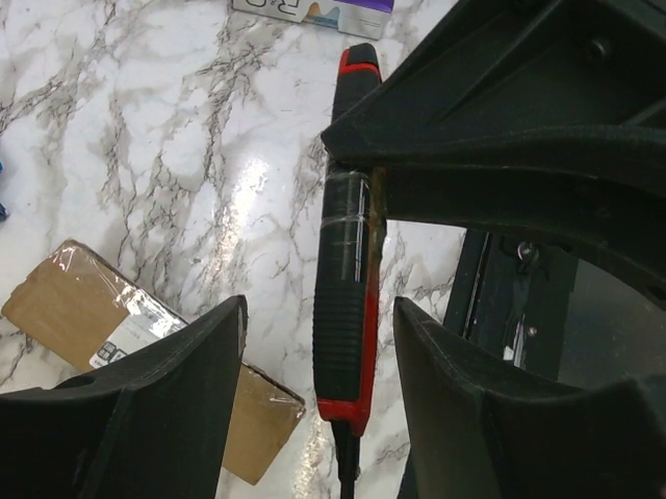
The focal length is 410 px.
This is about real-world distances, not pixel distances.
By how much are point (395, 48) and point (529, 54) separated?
1.572ft

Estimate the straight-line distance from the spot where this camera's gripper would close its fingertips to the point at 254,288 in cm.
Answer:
28.2

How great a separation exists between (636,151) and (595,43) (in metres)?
0.035

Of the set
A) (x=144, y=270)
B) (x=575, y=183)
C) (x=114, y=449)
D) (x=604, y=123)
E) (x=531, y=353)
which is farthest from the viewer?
(x=531, y=353)

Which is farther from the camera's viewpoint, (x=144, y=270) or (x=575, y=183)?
(x=144, y=270)

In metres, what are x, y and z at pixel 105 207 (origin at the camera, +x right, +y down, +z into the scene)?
(-0.228, -0.047, 0.400)

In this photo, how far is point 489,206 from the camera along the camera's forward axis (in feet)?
0.492

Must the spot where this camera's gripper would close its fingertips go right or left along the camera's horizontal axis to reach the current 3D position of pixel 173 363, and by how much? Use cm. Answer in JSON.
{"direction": "left", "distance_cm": 2.8}

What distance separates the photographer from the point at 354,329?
0.118 meters

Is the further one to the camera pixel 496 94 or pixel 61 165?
pixel 61 165

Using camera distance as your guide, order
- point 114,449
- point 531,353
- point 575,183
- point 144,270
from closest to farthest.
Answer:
point 114,449 < point 575,183 < point 144,270 < point 531,353

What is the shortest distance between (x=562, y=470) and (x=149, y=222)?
42.5cm

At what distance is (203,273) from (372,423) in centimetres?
23.1

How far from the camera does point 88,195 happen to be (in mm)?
399

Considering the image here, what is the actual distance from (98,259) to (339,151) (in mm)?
268

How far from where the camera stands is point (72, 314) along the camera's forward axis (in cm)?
30.4

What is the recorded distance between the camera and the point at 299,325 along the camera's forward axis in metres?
0.424

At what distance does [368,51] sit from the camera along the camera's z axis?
161mm

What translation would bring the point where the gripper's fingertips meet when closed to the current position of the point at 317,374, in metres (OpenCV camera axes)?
(0.001, 0.016, -0.031)

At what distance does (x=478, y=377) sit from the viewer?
7.5cm

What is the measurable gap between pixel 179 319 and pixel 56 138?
0.241m

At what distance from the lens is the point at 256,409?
1.060ft

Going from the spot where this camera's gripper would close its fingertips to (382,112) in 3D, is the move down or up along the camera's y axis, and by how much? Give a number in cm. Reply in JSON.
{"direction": "up", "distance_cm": 6.4}

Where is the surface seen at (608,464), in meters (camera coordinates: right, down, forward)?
(0.025, 0.019, 0.037)

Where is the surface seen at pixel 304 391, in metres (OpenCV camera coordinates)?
(-0.032, 0.138, 0.410)

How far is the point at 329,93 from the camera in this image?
0.497 m

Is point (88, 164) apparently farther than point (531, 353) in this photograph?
No
